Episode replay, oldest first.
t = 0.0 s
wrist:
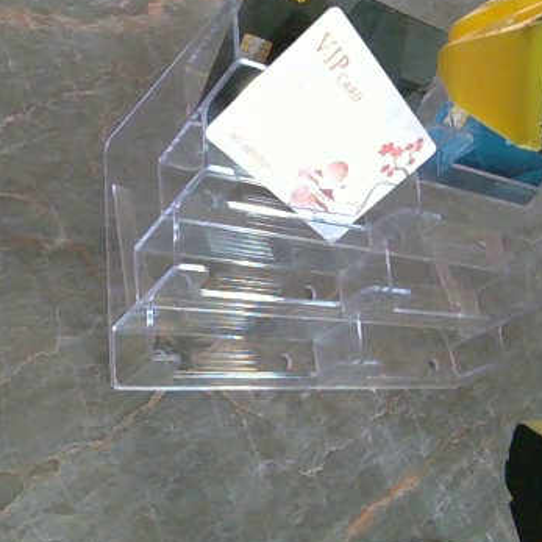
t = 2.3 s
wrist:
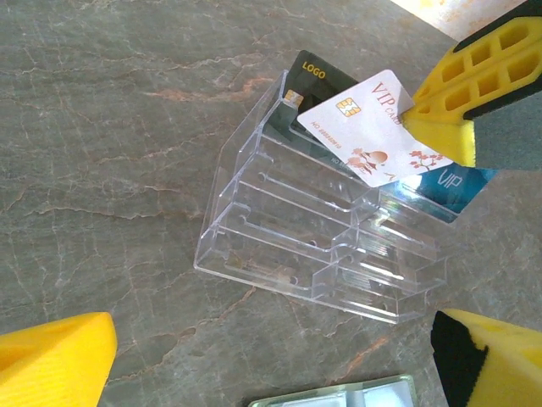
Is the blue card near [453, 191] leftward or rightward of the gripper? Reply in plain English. Measured against the claw, the blue card near [453, 191] lies right.
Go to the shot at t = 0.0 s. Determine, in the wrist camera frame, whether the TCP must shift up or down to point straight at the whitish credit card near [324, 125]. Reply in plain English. To be aimed dead at the whitish credit card near [324, 125], I should move in my camera view up.
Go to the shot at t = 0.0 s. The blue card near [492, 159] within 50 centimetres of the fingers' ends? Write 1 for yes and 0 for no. 1
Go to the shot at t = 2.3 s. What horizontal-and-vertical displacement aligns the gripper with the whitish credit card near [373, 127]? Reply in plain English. In the plane perpendicular to the gripper's axis, the tool must move to align with the whitish credit card near [373, 127] by 5.5 centimetres to the right and 3.1 centimetres up.
